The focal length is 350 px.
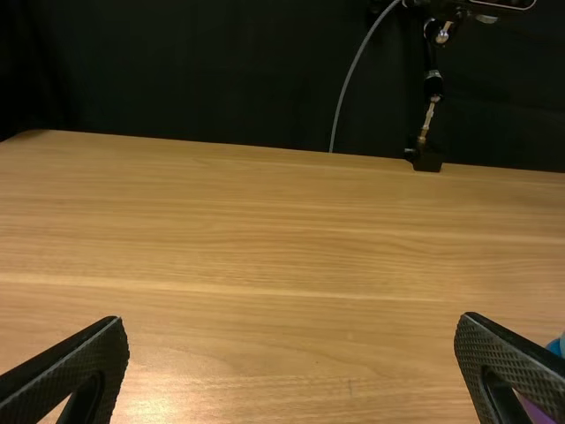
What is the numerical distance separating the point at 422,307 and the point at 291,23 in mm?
523

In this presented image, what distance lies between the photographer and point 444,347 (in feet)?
0.906

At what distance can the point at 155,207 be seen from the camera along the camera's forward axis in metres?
0.410

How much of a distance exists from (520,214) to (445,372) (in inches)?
13.41

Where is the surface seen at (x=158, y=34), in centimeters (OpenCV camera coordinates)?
(-22.5, -31.3, 60.7)

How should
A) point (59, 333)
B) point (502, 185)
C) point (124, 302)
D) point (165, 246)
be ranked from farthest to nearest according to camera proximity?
point (502, 185) > point (165, 246) > point (124, 302) > point (59, 333)

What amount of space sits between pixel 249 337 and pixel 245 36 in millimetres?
539

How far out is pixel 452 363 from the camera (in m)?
0.264

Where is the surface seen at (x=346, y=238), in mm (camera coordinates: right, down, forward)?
(69, 32, 395)

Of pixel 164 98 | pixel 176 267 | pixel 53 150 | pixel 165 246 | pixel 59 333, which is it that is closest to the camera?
pixel 59 333

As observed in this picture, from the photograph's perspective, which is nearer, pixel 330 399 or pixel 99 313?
pixel 330 399

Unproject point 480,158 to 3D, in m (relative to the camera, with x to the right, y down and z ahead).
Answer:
(0.431, -0.114, 0.757)

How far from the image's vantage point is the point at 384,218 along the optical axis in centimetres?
44.0

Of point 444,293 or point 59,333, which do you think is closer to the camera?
point 59,333

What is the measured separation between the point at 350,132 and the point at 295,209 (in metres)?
0.335

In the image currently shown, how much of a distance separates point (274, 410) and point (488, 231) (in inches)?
14.15

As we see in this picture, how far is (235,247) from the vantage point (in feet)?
1.182

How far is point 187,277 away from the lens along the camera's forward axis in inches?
12.43

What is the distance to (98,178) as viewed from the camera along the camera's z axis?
1.490ft

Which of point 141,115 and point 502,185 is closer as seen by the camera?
point 502,185

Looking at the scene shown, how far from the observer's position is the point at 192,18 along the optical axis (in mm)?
598

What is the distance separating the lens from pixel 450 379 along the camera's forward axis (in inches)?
9.90

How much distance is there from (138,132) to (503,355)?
2.433 ft
